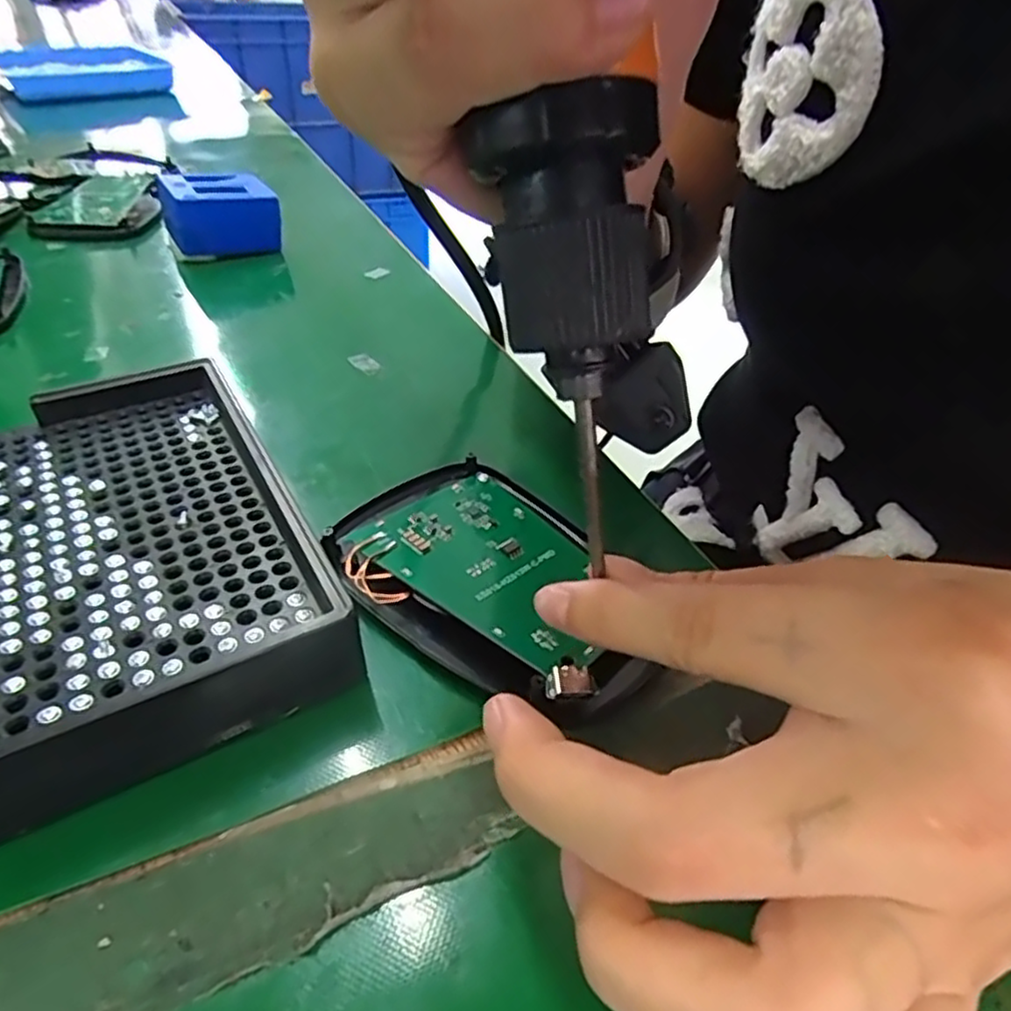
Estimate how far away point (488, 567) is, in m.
0.18
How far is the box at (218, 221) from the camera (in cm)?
37.9
